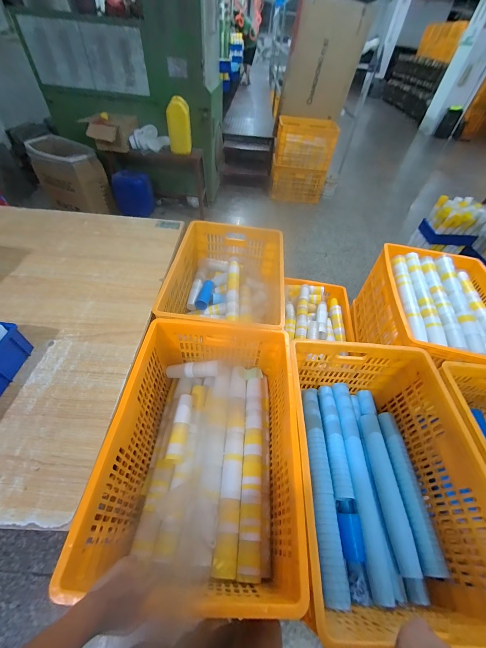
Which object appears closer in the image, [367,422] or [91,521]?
[91,521]

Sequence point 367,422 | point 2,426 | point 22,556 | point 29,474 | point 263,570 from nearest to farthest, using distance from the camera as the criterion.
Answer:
point 29,474, point 2,426, point 263,570, point 367,422, point 22,556

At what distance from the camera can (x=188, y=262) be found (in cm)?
122.5

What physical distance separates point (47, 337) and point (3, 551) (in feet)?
3.416

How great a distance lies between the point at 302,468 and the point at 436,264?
1118mm

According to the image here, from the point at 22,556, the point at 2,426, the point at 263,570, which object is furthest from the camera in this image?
the point at 22,556

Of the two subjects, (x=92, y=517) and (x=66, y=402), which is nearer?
(x=92, y=517)

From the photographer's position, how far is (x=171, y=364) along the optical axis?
95.4cm

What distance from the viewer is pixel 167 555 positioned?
692 millimetres

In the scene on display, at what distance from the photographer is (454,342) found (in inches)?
35.00

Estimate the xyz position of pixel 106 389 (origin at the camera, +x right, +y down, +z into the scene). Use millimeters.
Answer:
(-361, 172, 667)

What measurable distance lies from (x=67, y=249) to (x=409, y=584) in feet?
5.232

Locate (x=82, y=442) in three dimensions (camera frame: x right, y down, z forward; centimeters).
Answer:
(-36.9, 27.3, 58.0)

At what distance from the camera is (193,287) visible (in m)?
1.312

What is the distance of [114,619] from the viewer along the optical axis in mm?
417

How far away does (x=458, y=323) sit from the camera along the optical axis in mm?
933

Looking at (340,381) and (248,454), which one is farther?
(340,381)

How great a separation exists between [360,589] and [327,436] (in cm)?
37.8

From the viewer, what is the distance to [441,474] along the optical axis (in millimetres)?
734

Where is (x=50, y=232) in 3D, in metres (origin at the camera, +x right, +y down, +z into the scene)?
(-0.833, -0.393, 1.086)

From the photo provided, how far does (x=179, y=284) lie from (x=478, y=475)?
112.2cm

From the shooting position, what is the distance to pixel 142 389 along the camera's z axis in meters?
0.755

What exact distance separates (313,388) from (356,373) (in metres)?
0.175
